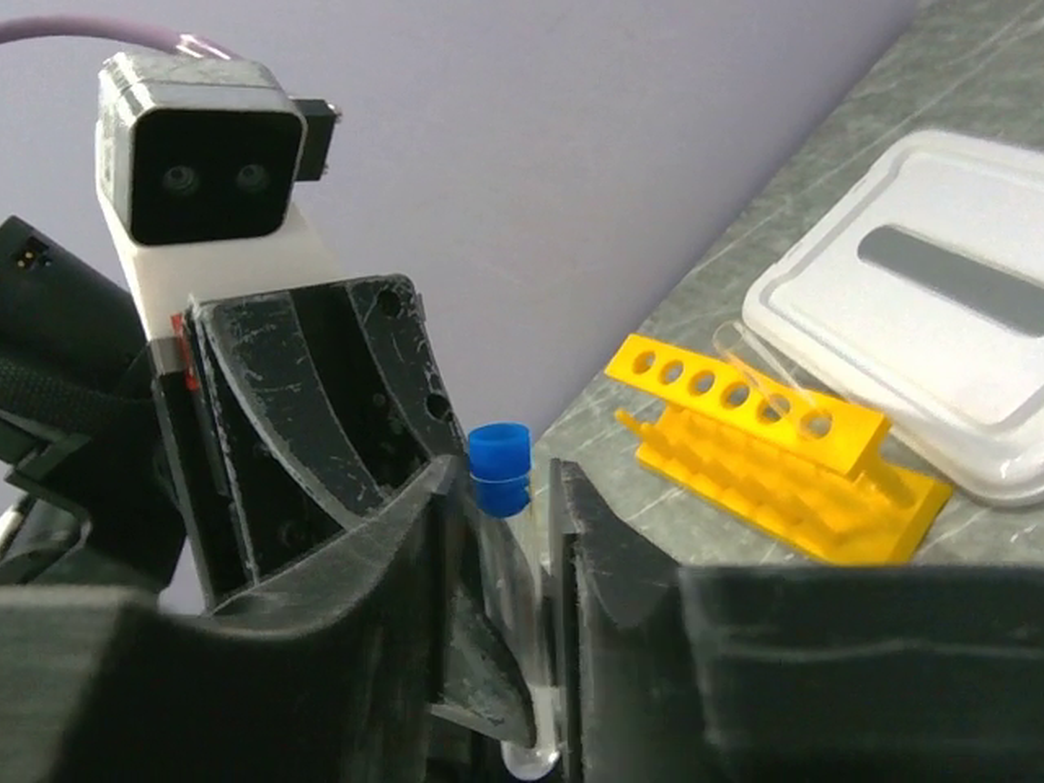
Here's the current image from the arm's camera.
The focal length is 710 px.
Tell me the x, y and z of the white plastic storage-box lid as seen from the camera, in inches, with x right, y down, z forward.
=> 11.5, -2.3, 17.8
